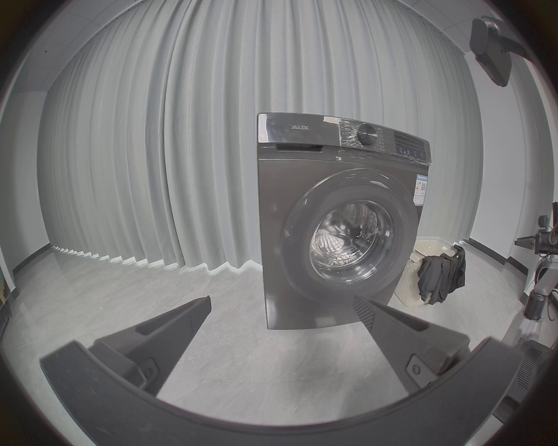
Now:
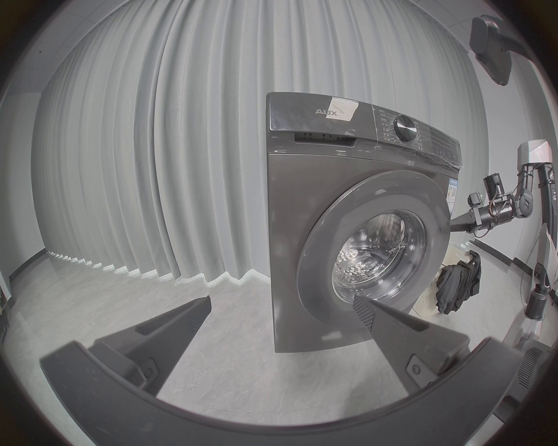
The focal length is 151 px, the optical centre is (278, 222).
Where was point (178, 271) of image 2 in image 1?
[183, 260]
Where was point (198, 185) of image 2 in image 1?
[203, 183]
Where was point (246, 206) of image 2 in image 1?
[245, 202]
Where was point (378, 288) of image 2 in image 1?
[355, 272]
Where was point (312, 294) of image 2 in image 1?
[293, 268]
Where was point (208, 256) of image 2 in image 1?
[211, 247]
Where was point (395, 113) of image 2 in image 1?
[359, 123]
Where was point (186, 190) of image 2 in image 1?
[193, 188]
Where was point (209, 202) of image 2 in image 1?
[213, 198]
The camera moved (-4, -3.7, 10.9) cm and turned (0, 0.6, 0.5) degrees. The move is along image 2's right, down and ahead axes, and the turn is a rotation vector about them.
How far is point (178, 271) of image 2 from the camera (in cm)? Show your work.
In image 1: (183, 260)
Lens distortion: too large to triangulate
Depth by eye ≈ 91.0 cm
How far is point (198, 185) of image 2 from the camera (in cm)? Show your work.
In image 1: (203, 183)
Lens distortion: too large to triangulate
Depth by eye ≈ 76.7 cm
